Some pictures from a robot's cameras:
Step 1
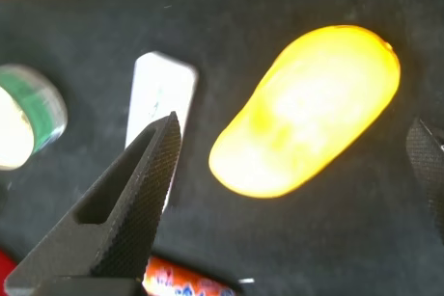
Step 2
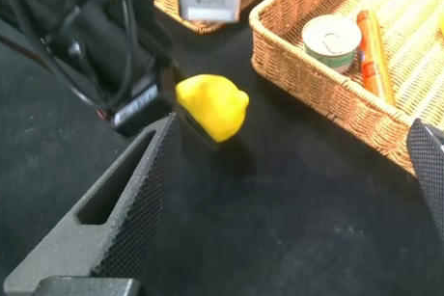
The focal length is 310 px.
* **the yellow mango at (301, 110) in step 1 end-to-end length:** 11.6 centimeters
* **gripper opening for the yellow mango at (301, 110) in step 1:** 5.4 centimeters
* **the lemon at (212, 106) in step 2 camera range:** 27.5 centimeters
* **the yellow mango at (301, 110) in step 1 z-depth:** 14.8 centimeters
